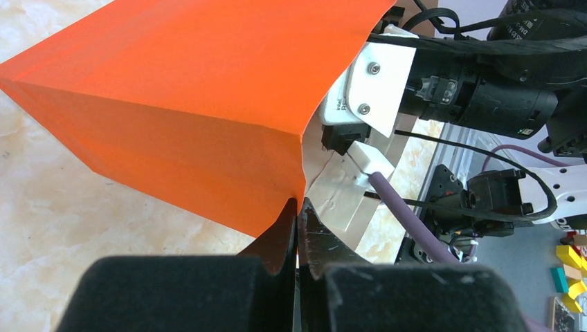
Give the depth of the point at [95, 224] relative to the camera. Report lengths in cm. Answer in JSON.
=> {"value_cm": 28.2}
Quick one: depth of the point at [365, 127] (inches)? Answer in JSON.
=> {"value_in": 6.2}
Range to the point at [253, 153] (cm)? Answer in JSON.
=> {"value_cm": 12.3}
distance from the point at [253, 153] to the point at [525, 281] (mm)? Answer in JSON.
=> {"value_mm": 712}
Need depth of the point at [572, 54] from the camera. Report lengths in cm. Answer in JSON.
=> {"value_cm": 14.4}
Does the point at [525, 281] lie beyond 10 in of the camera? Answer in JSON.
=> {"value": true}
